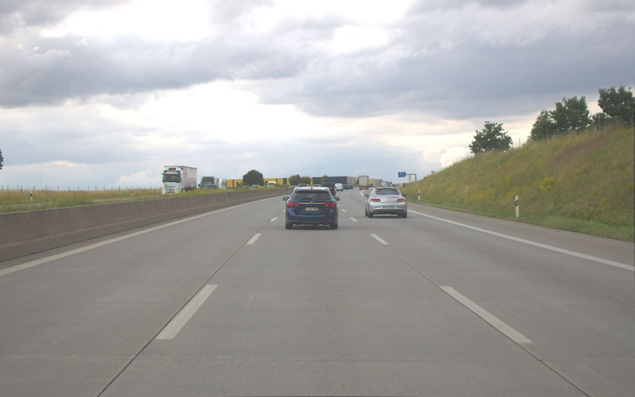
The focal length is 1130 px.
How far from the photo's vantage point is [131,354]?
1005 centimetres

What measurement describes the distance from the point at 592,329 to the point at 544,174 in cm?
6734

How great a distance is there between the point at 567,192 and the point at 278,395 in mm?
55832

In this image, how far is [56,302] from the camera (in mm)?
14304

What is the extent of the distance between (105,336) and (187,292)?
4.53 m

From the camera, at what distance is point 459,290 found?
1597 cm

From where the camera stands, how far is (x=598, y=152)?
7011 cm

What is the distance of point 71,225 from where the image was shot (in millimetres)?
27639

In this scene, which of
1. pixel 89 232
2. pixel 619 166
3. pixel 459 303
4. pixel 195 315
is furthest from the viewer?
pixel 619 166

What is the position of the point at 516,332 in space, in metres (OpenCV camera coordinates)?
(2.05, 1.40, 11.60)

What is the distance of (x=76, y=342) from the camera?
10.7 m

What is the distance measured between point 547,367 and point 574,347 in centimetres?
126

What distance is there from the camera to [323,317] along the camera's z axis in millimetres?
12769

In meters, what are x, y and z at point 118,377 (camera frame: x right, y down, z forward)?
(-1.53, 1.41, 8.77)

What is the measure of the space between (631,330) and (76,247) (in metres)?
16.7

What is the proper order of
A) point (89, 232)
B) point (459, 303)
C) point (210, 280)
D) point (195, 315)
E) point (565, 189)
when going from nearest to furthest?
1. point (195, 315)
2. point (459, 303)
3. point (210, 280)
4. point (89, 232)
5. point (565, 189)

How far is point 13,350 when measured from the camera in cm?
1022

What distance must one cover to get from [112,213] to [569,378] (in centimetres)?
2582

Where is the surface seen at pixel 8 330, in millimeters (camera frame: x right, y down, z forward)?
(-3122, 1381, 11544)

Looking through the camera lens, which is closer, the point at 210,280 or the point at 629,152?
the point at 210,280

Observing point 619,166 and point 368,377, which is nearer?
point 368,377

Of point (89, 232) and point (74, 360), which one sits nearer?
point (74, 360)

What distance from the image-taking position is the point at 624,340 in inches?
432
